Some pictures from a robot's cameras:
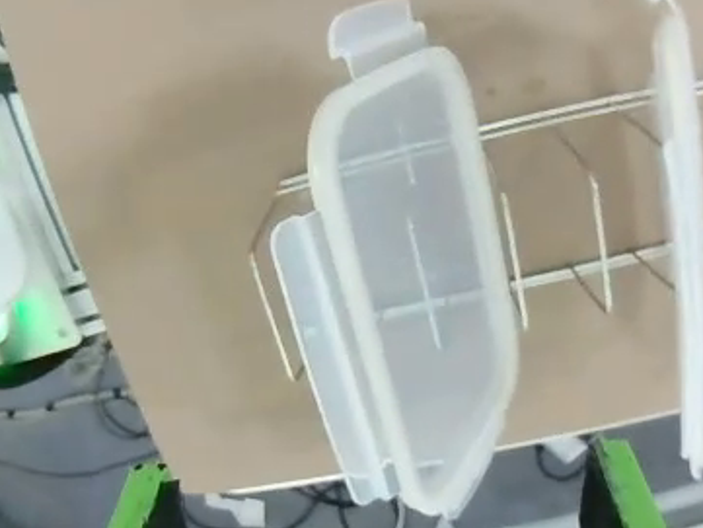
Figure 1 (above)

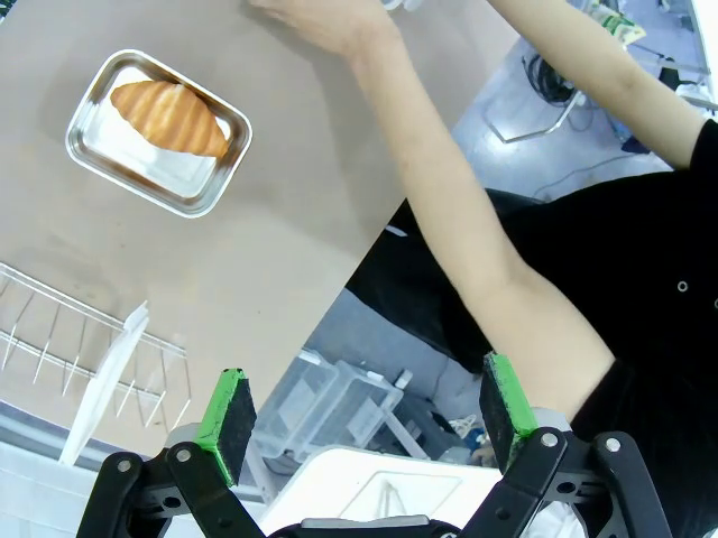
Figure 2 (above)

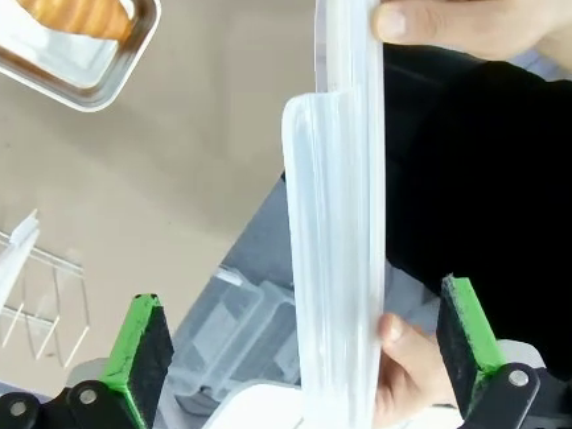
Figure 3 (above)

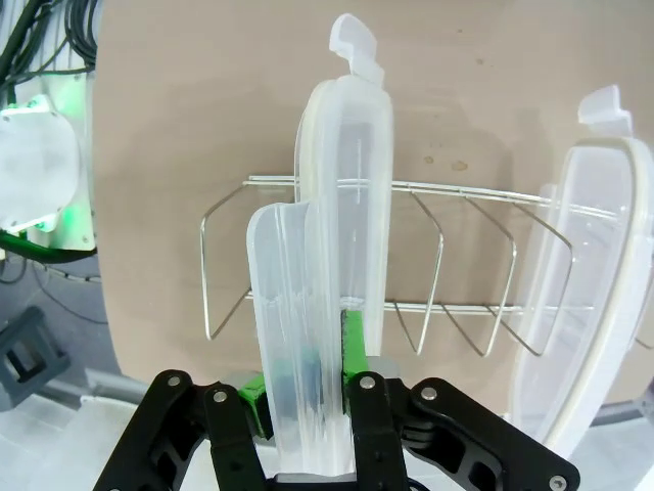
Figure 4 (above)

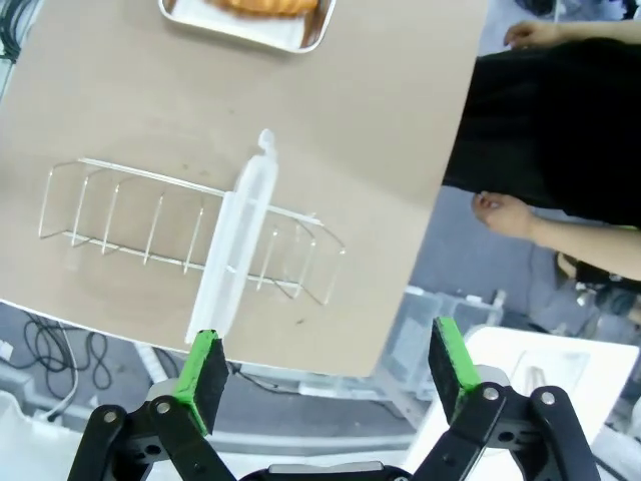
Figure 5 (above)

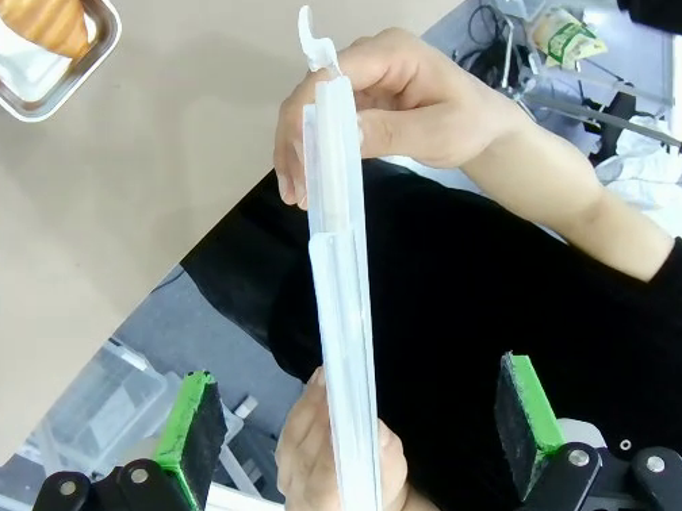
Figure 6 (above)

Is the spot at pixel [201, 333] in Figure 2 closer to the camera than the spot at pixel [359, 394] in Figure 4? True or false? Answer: False
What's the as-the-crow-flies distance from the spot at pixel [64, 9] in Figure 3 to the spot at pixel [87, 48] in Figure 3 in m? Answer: About 0.066 m
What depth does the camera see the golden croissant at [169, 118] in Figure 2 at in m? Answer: About 0.362 m
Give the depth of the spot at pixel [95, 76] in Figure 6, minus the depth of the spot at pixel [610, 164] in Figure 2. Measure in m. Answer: -1.872 m
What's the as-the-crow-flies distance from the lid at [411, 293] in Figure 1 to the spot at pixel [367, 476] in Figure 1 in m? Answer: About 0.076 m
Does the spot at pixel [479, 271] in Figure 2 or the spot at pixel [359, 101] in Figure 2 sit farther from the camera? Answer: The spot at pixel [359, 101] in Figure 2
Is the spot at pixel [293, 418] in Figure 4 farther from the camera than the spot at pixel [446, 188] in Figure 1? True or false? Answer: False
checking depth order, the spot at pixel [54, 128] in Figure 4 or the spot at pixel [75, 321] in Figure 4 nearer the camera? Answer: The spot at pixel [54, 128] in Figure 4
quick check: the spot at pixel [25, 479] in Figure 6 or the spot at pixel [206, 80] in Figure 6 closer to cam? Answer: The spot at pixel [206, 80] in Figure 6
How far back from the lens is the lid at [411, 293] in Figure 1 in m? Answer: About 0.289 m
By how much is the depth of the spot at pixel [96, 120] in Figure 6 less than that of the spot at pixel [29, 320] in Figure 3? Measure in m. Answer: 0.073 m
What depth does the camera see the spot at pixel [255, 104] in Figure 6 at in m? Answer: About 0.550 m
